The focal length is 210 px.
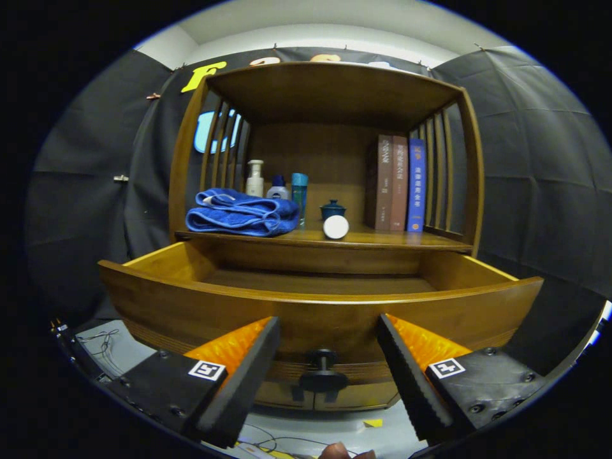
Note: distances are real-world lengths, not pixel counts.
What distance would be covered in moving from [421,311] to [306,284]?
0.843ft

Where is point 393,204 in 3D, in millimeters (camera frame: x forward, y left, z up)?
(453, -201, 69)

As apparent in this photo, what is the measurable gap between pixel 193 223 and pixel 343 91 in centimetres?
44.4

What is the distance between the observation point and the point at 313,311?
135mm

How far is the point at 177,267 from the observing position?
283 mm

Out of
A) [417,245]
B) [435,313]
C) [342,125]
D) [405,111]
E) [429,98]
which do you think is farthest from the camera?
[342,125]

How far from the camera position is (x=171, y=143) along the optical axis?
896 mm

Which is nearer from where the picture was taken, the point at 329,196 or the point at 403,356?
the point at 403,356

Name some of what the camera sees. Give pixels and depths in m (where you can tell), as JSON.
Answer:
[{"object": "small dark round knob", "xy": [323, 370]}, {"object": "open brown wooden drawer", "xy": [323, 312], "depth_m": 0.135}]

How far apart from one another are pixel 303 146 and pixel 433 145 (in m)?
0.382

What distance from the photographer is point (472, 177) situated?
27.0 centimetres

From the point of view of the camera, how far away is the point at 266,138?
24.05 inches

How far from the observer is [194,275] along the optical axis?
330mm

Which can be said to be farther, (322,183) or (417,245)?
(322,183)

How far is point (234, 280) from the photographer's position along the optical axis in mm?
373

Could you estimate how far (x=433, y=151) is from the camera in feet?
1.414

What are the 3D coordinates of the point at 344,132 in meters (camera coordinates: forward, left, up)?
(0.592, -0.114, 0.354)

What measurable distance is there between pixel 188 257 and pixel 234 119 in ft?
1.389
